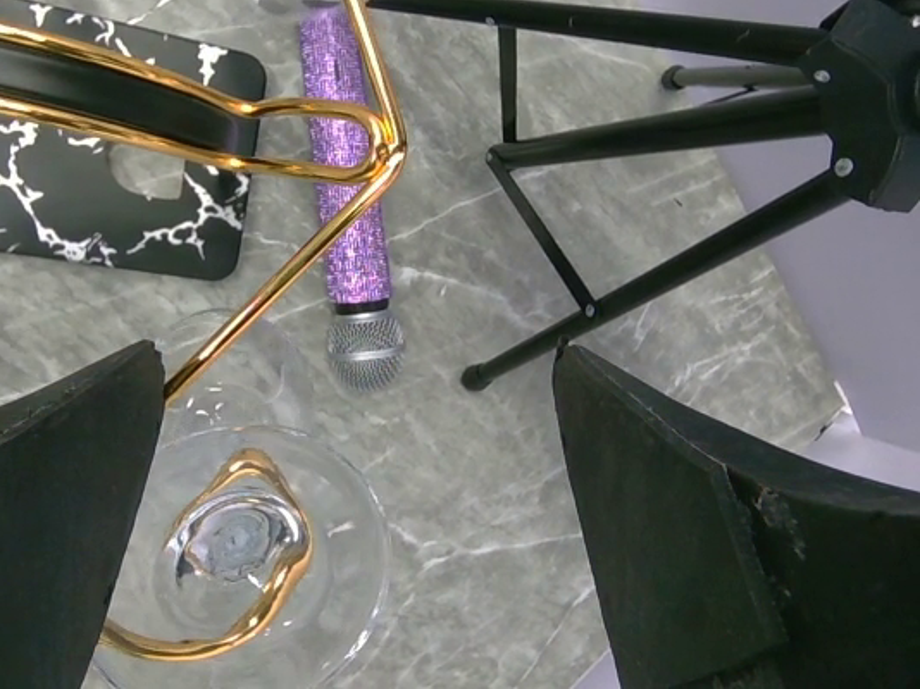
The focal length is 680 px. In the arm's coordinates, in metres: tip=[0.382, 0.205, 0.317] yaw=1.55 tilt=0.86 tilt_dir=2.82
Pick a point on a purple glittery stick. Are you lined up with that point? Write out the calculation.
Purple glittery stick: at (359, 279)
Spot straight below the gripper: (229, 271)
Offset right in the picture: about 0.077 m
Offset up in the picture: about -0.005 m
Picture right, in the arm's axes = (cos(yaw), sin(yaw)) = (cos(1.55), sin(1.55)) = (0.021, 1.000)
Picture up, in the arm's axes = (-sin(yaw), cos(yaw)) = (-1.000, 0.021)
Move = offset right * picture right + offset up * picture up = 0.077 * (0.021, 1.000) + (-0.005) * (-1.000, 0.021) = (0.007, 0.077) m
Target = tip + move = (0.382, 0.205) + (0.007, 0.077) = (0.389, 0.282) m
Distance to move = sqrt(0.007^2 + 0.077^2) = 0.077 m
Lined up (within 0.02 m)? 0.077 >= 0.02, so no
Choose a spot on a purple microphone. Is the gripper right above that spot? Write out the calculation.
Purple microphone: at (366, 335)
Spot straight below the gripper: (229, 271)
Offset right in the picture: about 0.080 m
Offset up in the picture: about -0.039 m
Picture right, in the arm's axes = (cos(yaw), sin(yaw)) = (cos(1.55), sin(1.55)) = (0.021, 1.000)
Picture up, in the arm's axes = (-sin(yaw), cos(yaw)) = (-1.000, 0.021)
Move = offset right * picture right + offset up * picture up = 0.080 * (0.021, 1.000) + (-0.039) * (-1.000, 0.021) = (0.041, 0.079) m
Target = tip + move = (0.382, 0.205) + (0.041, 0.079) = (0.423, 0.284) m
Distance to move = sqrt(0.041^2 + 0.079^2) = 0.089 m
Lined up (within 0.02 m)? 0.089 >= 0.02, so no
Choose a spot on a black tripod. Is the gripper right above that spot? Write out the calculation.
Black tripod: at (853, 69)
Spot straight below the gripper: (229, 271)
Offset right in the picture: about 0.162 m
Offset up in the picture: about 0.076 m
Picture right, in the arm's axes = (cos(yaw), sin(yaw)) = (cos(1.55), sin(1.55)) = (0.021, 1.000)
Picture up, in the arm's axes = (-sin(yaw), cos(yaw)) = (-1.000, 0.021)
Move = offset right * picture right + offset up * picture up = 0.162 * (0.021, 1.000) + 0.076 * (-1.000, 0.021) = (-0.073, 0.164) m
Target = tip + move = (0.382, 0.205) + (-0.073, 0.164) = (0.309, 0.369) m
Distance to move = sqrt((-0.073)^2 + 0.164^2) = 0.180 m
Lined up (within 0.02 m)? 0.180 >= 0.02, so no
